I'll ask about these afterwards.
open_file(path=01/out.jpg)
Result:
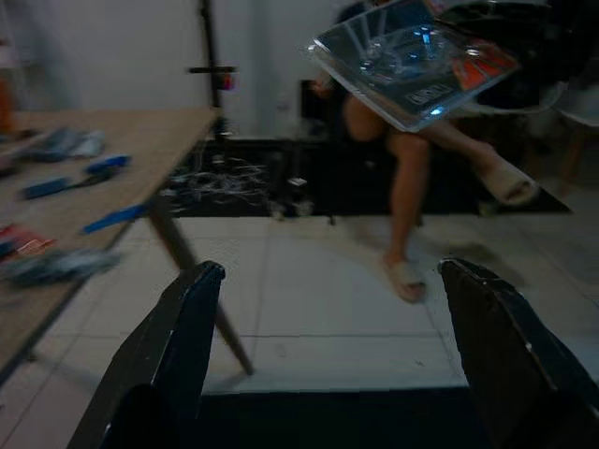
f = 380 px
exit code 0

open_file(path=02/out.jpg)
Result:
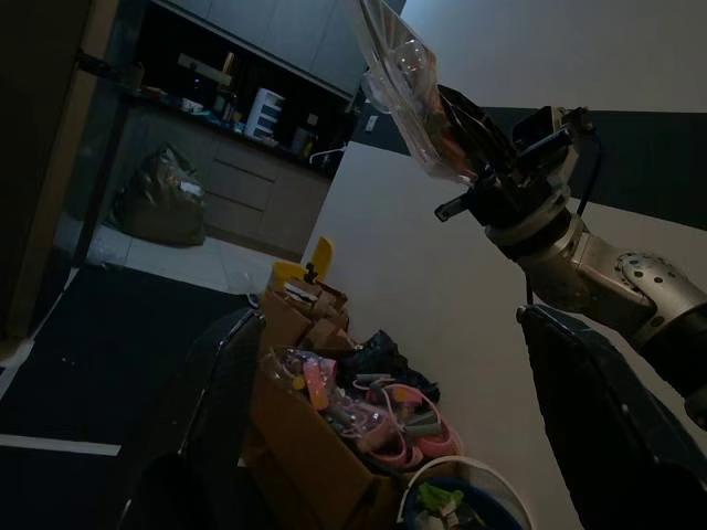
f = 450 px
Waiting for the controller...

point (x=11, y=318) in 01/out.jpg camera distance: 28 cm.
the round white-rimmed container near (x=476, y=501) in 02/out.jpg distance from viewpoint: 92 cm.
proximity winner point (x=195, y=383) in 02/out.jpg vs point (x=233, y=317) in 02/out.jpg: Point (x=195, y=383) in 02/out.jpg.
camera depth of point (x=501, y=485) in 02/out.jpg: 95 cm.
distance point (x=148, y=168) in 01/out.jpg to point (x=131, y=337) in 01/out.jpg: 47 cm.
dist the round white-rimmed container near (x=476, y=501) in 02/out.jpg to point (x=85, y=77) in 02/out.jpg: 137 cm.
